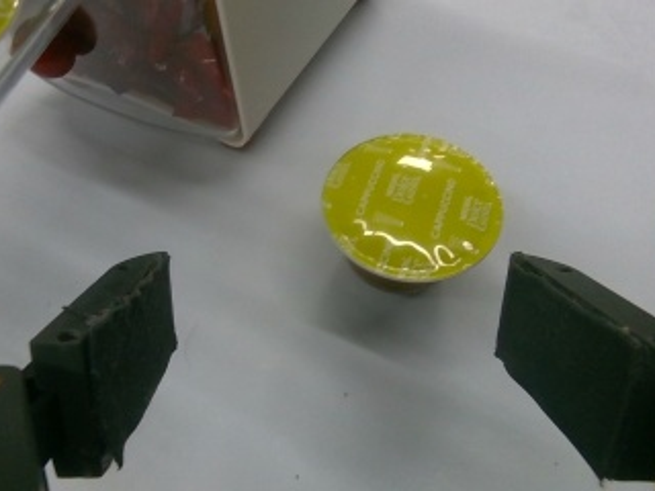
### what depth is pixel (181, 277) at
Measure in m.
0.162 meters

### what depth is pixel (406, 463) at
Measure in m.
0.134 meters

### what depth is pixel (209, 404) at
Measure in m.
0.140 meters

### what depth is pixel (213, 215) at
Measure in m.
0.175 meters

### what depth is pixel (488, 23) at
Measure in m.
0.238 meters

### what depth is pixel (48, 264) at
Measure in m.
0.163 meters

